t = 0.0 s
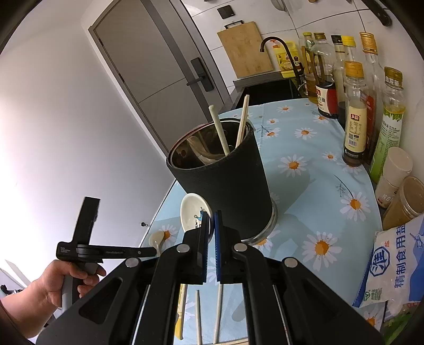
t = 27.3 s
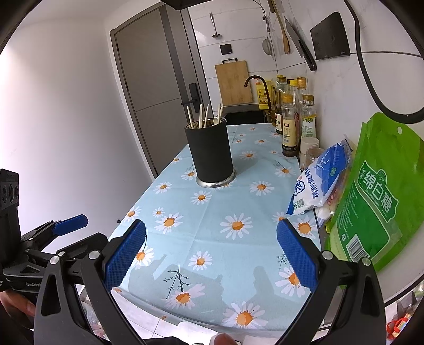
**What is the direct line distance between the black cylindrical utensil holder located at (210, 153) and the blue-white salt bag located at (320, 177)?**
Around 0.259 m

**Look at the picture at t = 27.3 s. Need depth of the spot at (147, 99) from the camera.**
Around 1.436 m

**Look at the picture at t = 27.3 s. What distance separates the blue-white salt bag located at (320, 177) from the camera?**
Around 0.267 m

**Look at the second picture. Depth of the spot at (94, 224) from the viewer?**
Around 1.204 m

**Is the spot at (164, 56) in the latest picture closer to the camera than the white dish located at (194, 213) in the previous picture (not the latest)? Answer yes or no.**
No

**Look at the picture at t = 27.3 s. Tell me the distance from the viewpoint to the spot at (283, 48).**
Around 0.574 m

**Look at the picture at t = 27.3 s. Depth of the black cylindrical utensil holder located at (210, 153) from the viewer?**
Around 0.394 m

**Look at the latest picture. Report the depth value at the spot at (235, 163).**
Around 0.521 m

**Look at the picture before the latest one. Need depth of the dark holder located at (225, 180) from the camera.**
Around 0.156 m

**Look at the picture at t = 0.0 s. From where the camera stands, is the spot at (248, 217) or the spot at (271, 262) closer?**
The spot at (271, 262)

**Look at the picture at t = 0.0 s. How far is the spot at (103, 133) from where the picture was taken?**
Around 1.172 m

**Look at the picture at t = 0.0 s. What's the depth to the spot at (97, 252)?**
Around 0.168 m

